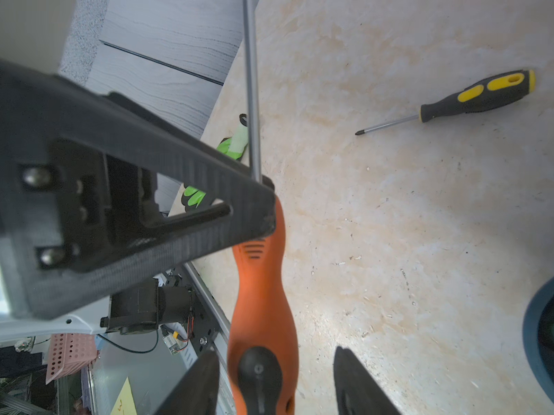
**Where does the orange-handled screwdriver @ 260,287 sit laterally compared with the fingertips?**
Left 7 mm

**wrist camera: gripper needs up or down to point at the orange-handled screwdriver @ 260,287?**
Up

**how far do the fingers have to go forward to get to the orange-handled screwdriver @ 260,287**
Approximately 11 mm

